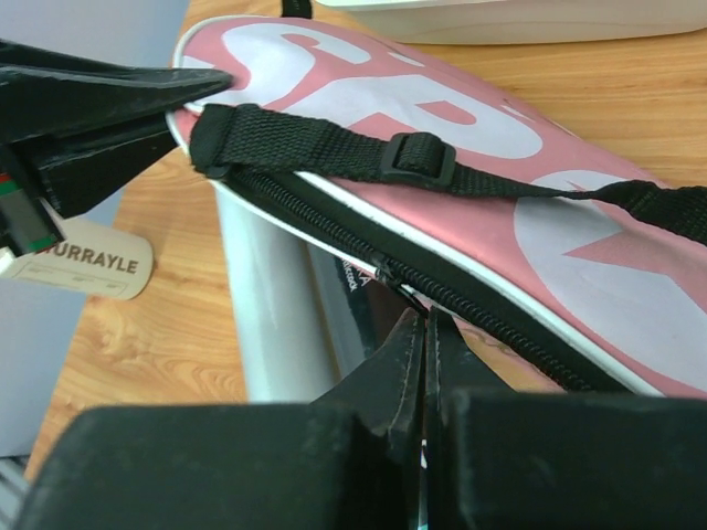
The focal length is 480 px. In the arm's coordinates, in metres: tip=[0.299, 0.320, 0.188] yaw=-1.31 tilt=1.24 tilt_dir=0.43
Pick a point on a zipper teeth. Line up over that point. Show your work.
Zipper teeth: pixel (256, 181)
Going straight down, the gripper lands at: (547, 369)
Error right in the image ~ -0.032 m
Error up in the image ~ 0.040 m
Image right, in the arm's axes = (cos(yaw), sin(yaw)) = (cos(-1.31), sin(-1.31)) = (0.258, -0.966)
Image up, in the arm's axes = (-sin(yaw), cos(yaw)) = (0.966, 0.258)
Move = error right * image right + error up * image up = -0.032 * (0.258, -0.966) + 0.040 * (0.966, 0.258) = (0.030, 0.041) m
New position = tip + move = (0.299, 0.320) + (0.030, 0.041) = (0.329, 0.361) m
Length of the move = sqrt(0.030**2 + 0.041**2) = 0.051 m
Lined up to begin with (within 0.02 m)? 0.051 >= 0.02, so no
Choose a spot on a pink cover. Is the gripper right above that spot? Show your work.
Pink cover: pixel (689, 319)
Going straight down, the gripper lands at: (547, 369)
Error right in the image ~ 0.078 m
Error up in the image ~ -0.004 m
Image right, in the arm's axes = (cos(yaw), sin(yaw)) = (cos(-1.31), sin(-1.31)) = (0.258, -0.966)
Image up, in the arm's axes = (-sin(yaw), cos(yaw)) = (0.966, 0.258)
Move = error right * image right + error up * image up = 0.078 * (0.258, -0.966) + (-0.004) * (0.966, 0.258) = (0.016, -0.076) m
New position = tip + move = (0.299, 0.320) + (0.016, -0.076) = (0.315, 0.244) m
Length of the move = sqrt(0.016**2 + (-0.076)**2) = 0.078 m
Lined up (within 0.02 m)? 0.078 >= 0.02, so no
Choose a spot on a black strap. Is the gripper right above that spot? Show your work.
Black strap: pixel (246, 135)
Going straight down, the gripper lands at: (547, 369)
Error right in the image ~ -0.032 m
Error up in the image ~ 0.052 m
Image right, in the arm's axes = (cos(yaw), sin(yaw)) = (cos(-1.31), sin(-1.31)) = (0.258, -0.966)
Image up, in the arm's axes = (-sin(yaw), cos(yaw)) = (0.966, 0.258)
Move = error right * image right + error up * image up = -0.032 * (0.258, -0.966) + 0.052 * (0.966, 0.258) = (0.042, 0.044) m
New position = tip + move = (0.299, 0.320) + (0.042, 0.044) = (0.341, 0.364) m
Length of the move = sqrt(0.042**2 + 0.044**2) = 0.061 m
Lined up (within 0.02 m)? 0.061 >= 0.02, so no
